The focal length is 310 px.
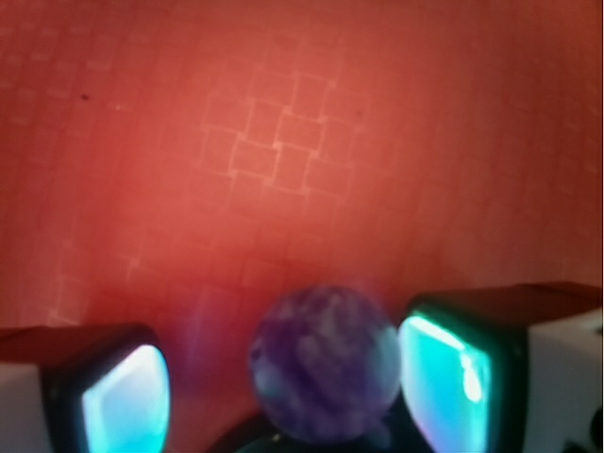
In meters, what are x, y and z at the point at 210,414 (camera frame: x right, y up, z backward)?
(-0.017, -0.041, -0.067)

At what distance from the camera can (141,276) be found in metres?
0.067

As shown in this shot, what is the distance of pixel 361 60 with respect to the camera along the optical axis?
2.75 inches

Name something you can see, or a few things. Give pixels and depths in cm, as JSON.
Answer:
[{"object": "ball", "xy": [324, 363], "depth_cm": 4.4}]

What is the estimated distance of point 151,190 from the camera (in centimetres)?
6.8

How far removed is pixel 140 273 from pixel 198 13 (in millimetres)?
61

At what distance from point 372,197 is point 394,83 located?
0.027 m

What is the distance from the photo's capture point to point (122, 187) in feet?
0.222

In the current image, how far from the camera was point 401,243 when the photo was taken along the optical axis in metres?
0.069

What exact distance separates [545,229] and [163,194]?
3.50 inches

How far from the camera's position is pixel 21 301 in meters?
0.066

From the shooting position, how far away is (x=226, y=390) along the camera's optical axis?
67 mm

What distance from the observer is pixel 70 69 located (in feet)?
0.224

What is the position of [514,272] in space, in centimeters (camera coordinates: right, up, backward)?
(5.3, -1.0, -6.9)

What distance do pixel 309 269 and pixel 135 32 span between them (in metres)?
0.068
